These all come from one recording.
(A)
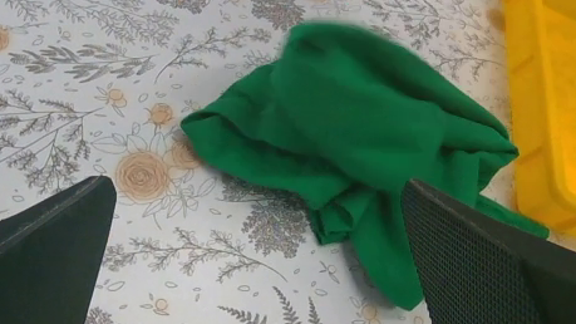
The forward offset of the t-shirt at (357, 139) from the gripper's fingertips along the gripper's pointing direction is six inches.
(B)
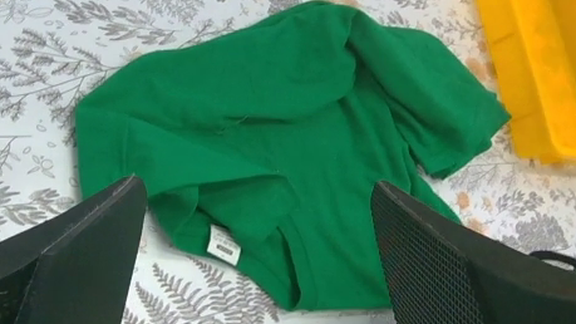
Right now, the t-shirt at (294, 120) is fourteen inches from the gripper tips.
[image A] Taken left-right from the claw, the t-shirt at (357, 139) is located three inches to the right.
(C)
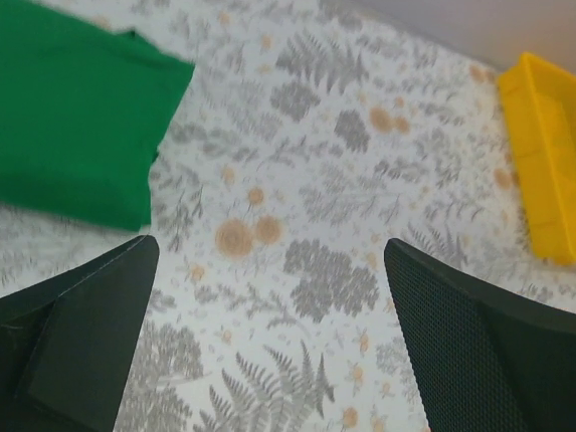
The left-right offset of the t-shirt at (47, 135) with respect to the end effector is seven inches to the left.
